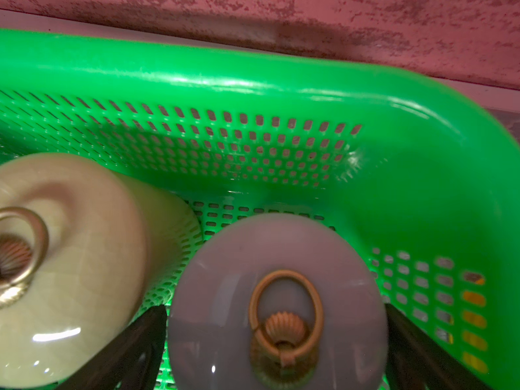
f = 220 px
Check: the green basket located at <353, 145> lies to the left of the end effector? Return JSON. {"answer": false}
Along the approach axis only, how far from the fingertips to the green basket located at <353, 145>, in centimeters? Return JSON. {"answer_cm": 4.5}
